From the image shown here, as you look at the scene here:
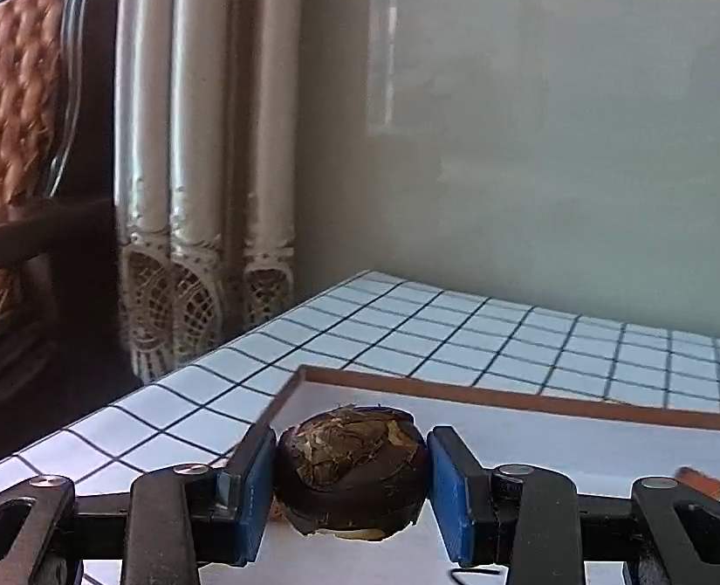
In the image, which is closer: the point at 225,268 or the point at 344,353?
the point at 344,353

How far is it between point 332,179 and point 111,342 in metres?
0.343

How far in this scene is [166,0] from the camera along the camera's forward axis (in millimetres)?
622

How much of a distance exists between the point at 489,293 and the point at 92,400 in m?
0.510

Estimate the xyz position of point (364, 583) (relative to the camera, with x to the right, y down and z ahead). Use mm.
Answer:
(2, 128, 268)

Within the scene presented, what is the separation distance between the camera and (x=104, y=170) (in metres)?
0.744

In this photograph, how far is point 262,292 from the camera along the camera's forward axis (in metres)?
0.736

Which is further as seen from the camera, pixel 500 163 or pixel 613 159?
pixel 500 163

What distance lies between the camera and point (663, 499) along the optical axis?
0.089m

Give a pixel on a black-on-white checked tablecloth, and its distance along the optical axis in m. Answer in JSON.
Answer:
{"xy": [529, 337], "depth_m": 0.572}

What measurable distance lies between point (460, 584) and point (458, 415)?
11.3 cm

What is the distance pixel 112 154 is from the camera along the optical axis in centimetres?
74.2

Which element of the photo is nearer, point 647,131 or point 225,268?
point 647,131

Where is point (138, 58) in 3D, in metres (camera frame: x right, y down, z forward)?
(-0.238, -0.251, 0.642)

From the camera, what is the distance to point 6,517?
0.083 meters

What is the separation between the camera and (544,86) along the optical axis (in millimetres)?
624

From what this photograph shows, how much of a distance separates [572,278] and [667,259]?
103 mm

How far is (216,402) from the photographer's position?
42.3cm
